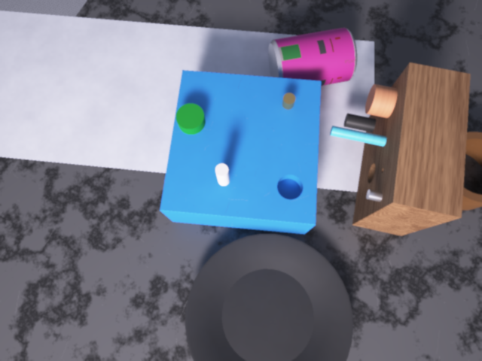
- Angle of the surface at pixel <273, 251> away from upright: 65°
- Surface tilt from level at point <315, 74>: 64°
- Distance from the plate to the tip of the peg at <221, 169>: 40 millimetres
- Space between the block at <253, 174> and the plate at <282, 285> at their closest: 6 millimetres
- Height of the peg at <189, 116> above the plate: 17 millimetres
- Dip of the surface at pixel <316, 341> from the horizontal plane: 22°
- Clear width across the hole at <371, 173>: 26 millimetres
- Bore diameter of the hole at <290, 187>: 30 millimetres
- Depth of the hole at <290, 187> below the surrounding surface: 17 millimetres
